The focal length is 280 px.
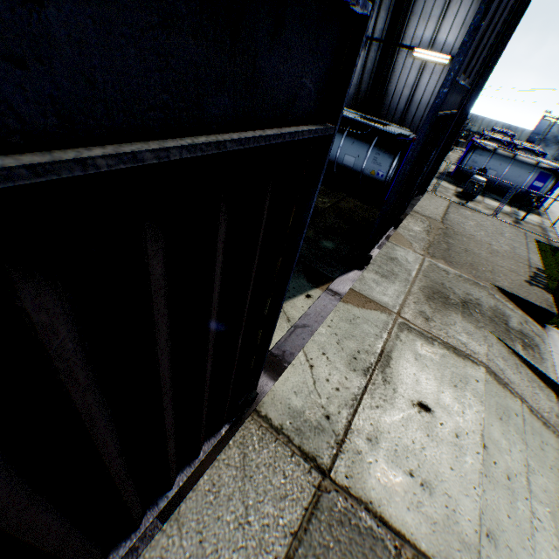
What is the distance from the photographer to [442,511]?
4242 mm

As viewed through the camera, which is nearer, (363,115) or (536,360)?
(536,360)

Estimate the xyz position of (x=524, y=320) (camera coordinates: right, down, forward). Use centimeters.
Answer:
(807, 137, 921)

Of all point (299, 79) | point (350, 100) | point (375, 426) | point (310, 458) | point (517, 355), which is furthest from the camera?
point (350, 100)

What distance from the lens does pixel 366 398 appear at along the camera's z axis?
543 centimetres

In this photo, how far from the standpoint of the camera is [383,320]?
726 cm

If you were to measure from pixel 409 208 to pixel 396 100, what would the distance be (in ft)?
19.4

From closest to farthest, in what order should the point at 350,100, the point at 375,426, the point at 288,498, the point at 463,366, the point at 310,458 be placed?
the point at 288,498 → the point at 310,458 → the point at 375,426 → the point at 463,366 → the point at 350,100

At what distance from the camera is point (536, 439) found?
19.8 feet

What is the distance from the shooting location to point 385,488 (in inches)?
170

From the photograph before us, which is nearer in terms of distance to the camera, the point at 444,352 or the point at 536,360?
the point at 444,352

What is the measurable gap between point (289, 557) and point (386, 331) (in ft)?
15.9

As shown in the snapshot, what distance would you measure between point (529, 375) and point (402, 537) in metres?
6.29

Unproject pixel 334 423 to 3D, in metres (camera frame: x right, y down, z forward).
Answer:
(0.96, 2.53, 4.93)

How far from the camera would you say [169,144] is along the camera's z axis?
1080 mm

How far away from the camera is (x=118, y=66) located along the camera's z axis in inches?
33.9

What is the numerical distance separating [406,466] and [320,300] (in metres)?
3.81

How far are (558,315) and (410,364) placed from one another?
8229 millimetres

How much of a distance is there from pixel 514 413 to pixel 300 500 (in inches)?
214

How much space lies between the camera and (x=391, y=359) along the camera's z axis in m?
6.33

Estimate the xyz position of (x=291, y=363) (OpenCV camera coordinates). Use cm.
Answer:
(24, 171, 567)

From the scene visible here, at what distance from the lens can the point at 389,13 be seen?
12.9m

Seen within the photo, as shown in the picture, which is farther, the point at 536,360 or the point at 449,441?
the point at 536,360
